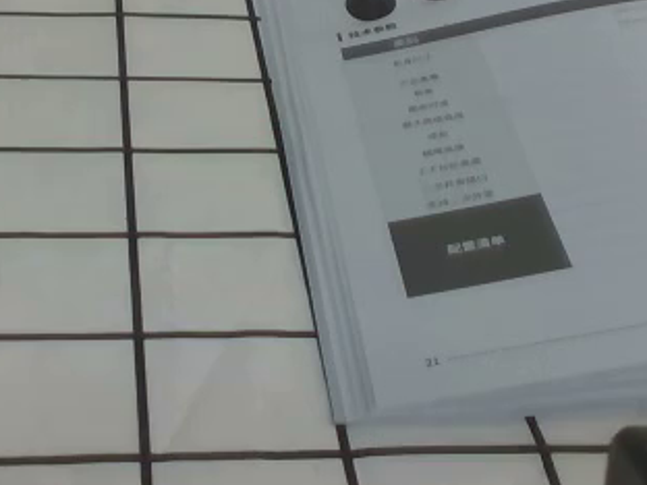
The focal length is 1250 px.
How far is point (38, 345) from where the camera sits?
32.6 cm

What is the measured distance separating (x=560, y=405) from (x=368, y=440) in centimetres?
5.3

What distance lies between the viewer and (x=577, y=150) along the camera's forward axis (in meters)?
0.383

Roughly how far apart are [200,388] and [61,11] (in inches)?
7.60

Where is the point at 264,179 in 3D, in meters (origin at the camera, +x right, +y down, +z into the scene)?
(-0.018, -0.020, 0.391)

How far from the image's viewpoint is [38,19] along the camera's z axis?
44.8cm

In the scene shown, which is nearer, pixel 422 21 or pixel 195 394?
pixel 195 394

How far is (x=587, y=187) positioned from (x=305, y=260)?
84 millimetres

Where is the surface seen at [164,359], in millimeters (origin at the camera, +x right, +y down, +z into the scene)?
(-42, 31, 328)

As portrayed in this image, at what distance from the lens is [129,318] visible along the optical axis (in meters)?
0.338

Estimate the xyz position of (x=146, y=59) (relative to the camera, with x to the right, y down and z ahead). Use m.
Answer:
(-0.062, -0.065, 0.437)

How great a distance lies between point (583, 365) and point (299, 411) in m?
0.075

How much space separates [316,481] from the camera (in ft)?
0.997

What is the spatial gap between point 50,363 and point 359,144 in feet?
0.428

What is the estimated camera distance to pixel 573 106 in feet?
1.301

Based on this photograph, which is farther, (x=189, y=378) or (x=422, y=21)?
(x=422, y=21)

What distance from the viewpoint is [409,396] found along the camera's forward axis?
12.75 inches

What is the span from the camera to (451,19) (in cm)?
44.3

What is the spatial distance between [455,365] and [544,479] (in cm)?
3.7

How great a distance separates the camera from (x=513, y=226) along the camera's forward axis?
364 mm
